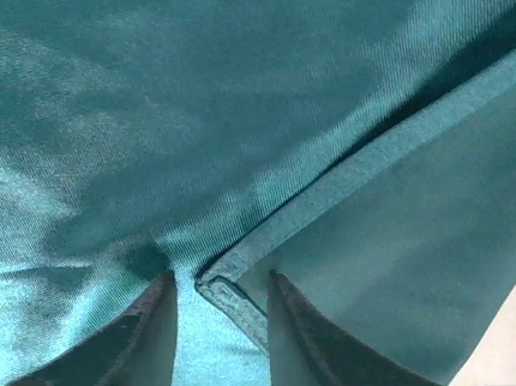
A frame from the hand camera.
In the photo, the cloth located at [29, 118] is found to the left of the gripper.
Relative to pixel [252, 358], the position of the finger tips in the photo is higher.
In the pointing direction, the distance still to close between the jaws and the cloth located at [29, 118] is 1.8 centimeters.
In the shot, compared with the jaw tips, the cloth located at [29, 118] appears higher.
